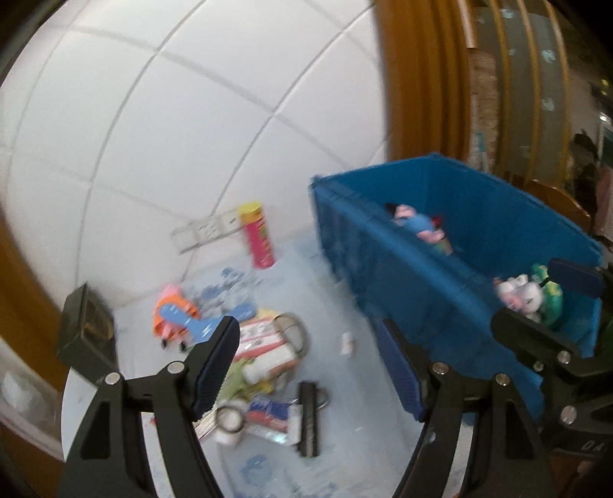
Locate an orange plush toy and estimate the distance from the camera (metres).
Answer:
(158, 326), 0.508 metres

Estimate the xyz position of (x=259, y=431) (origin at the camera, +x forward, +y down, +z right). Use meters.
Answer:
(0.336, 0.312, -0.082)

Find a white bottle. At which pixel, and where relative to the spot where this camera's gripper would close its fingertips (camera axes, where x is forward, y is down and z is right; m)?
[268,362], offset (0.276, 0.159, -0.068)

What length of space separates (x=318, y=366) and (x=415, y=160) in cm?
57.8

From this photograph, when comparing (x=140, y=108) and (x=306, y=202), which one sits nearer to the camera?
(x=140, y=108)

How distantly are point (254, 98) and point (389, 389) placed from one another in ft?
2.643

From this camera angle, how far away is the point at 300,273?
69.6 centimetres

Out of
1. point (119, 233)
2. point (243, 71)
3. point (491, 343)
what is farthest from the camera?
point (119, 233)

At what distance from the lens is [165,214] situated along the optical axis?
24.43 inches

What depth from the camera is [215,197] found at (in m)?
0.671

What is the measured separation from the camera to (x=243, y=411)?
346mm

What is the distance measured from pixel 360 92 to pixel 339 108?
11.2 centimetres

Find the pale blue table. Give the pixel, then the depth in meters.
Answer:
(345, 452), 0.309 meters

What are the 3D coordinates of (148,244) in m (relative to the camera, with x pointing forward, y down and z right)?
(0.636, -0.046, -0.502)

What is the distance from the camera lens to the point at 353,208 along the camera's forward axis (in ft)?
1.205

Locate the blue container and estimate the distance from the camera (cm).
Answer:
[452, 276], 22.3 cm

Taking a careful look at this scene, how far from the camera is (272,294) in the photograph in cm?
64.4

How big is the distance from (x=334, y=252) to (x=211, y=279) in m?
0.446

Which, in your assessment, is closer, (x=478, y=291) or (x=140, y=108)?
(x=478, y=291)

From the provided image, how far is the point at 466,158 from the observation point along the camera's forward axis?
0.859 m

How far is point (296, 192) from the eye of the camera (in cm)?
78.4

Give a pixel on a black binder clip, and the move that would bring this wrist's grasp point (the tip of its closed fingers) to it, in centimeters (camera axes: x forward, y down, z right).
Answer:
(309,418), offset (20.7, 23.8, 0.8)
